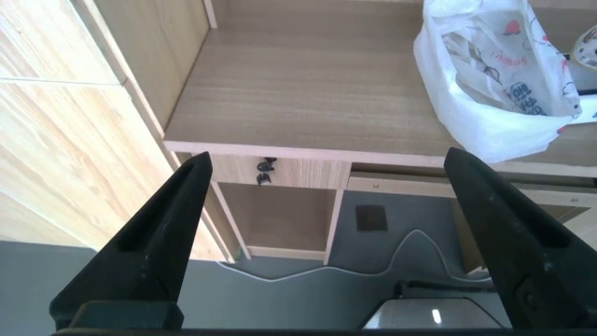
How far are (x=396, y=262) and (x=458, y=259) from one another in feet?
0.671

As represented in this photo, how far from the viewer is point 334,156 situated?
46.0 cm

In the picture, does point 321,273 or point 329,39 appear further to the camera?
point 321,273

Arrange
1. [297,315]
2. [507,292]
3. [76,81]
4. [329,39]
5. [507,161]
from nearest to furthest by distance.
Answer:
1. [507,292]
2. [76,81]
3. [507,161]
4. [329,39]
5. [297,315]

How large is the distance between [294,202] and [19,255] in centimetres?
96.1

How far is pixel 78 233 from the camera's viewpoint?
83.7 cm

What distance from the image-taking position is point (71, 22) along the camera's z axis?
317 millimetres

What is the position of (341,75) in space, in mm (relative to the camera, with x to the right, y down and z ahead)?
(76, -176, 549)

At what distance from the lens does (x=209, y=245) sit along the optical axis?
814 mm

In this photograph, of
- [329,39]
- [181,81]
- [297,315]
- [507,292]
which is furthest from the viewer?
[297,315]

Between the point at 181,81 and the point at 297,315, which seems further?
the point at 297,315

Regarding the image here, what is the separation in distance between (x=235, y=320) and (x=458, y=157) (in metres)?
0.946

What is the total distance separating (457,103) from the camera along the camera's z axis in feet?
1.316

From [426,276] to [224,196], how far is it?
0.713 metres

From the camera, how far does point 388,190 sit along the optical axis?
56.6 centimetres

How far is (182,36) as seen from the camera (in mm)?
516

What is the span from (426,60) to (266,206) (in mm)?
662

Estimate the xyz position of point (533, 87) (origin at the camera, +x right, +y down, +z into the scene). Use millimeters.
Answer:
(370, -138, 485)

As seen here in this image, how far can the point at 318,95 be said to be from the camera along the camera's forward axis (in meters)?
0.518

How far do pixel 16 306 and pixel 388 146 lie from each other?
121.5 cm

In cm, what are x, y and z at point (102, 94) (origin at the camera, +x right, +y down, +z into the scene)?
(-25.5, -10.3, 39.7)

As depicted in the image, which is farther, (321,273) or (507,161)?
(321,273)

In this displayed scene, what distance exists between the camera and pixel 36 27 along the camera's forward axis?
0.327 metres
